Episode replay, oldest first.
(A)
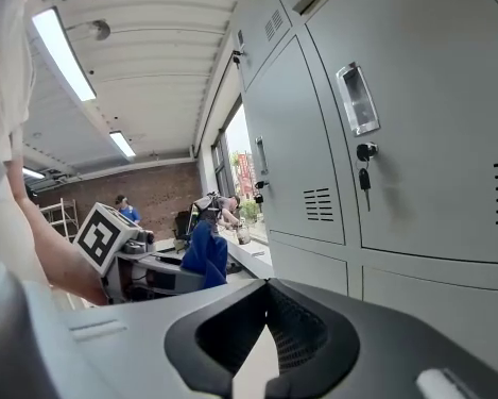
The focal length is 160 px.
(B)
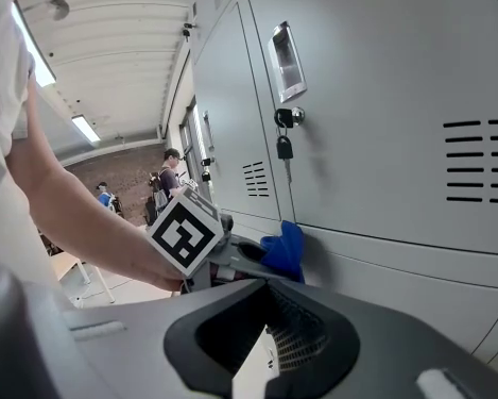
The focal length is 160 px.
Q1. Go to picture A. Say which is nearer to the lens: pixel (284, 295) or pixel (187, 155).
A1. pixel (284, 295)

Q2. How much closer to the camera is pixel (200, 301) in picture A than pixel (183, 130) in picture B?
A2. 3511 millimetres

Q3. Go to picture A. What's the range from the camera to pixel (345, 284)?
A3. 237 millimetres

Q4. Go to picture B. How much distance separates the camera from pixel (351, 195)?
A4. 141 millimetres

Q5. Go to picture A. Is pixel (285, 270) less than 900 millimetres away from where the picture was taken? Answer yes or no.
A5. yes

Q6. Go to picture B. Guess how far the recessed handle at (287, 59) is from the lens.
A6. 155 millimetres

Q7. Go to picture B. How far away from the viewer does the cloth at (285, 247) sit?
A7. 198 millimetres

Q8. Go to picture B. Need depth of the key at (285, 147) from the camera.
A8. 164 millimetres

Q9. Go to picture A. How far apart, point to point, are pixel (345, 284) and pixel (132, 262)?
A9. 330 millimetres

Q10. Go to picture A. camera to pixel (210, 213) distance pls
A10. 2321 millimetres

